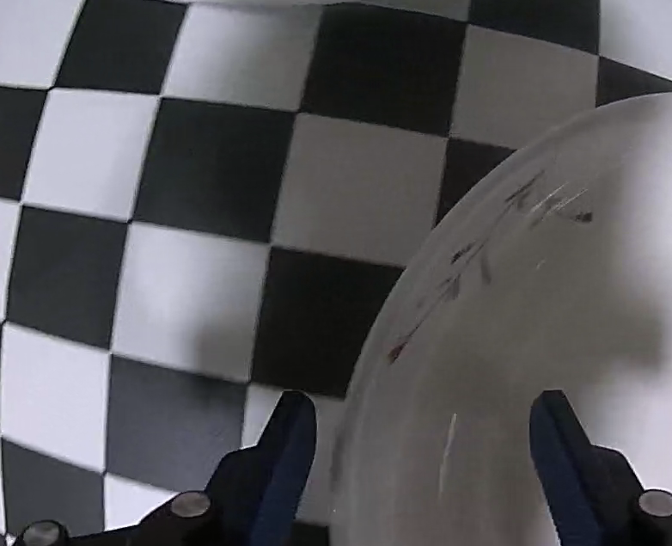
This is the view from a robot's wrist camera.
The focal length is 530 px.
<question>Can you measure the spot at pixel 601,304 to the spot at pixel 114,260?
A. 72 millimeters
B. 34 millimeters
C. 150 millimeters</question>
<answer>C</answer>
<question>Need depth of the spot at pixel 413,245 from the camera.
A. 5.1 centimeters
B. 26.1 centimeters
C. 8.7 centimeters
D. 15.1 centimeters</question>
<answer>D</answer>
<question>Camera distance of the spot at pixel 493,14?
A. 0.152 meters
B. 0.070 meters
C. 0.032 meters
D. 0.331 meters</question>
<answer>A</answer>
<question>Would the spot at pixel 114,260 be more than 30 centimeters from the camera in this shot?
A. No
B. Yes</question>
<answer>A</answer>
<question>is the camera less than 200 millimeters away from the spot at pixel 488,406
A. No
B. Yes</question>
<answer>B</answer>
